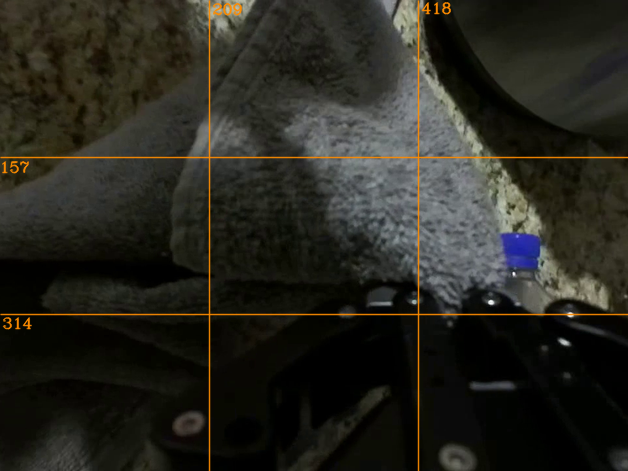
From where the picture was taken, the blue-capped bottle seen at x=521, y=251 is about 31 cm away.
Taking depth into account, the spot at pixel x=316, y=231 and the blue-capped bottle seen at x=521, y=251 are 22 cm apart.
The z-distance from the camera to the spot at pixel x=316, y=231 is 14 cm.
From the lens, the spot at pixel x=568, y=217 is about 38 cm away.
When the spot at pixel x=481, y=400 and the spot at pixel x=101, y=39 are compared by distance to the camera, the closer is the spot at pixel x=481, y=400.
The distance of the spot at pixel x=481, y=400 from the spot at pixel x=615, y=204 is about 38 cm.
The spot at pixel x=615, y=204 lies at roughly 39 cm from the camera.
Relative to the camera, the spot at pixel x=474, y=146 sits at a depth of 36 cm.
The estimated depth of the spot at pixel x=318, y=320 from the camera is 12 cm.
